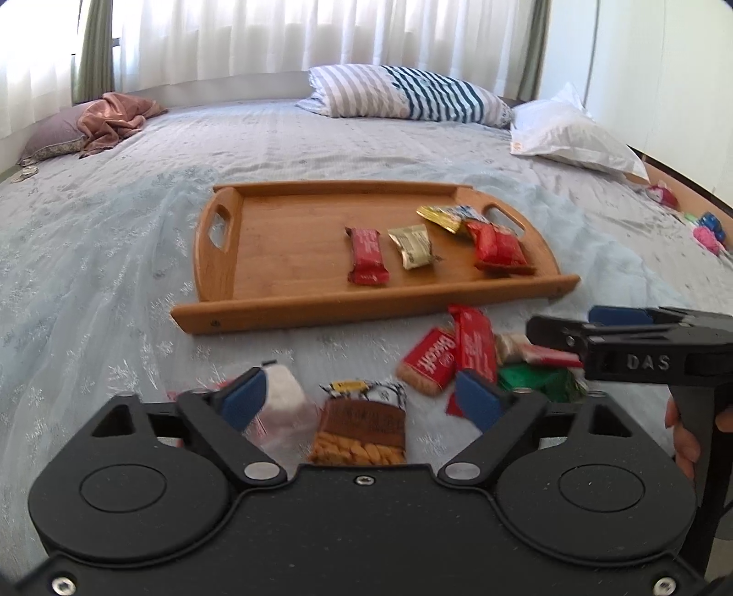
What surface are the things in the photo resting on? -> They are on a bed covered with a pale, patterned sheet.
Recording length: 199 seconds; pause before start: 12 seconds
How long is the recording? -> 199 seconds
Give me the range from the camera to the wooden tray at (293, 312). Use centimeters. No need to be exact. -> 24 cm from the camera.
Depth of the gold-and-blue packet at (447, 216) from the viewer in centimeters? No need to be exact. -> It's roughly 38 cm from the lens.
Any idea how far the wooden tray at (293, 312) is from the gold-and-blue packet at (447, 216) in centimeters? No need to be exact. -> Around 23 cm.
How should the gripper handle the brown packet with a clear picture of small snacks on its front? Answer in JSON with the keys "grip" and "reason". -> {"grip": "hold it gently by its sides", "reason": "the snacks inside could be crushed"}
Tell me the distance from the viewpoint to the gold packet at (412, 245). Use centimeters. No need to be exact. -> Somewhere near 33 cm.
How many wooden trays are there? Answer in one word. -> One
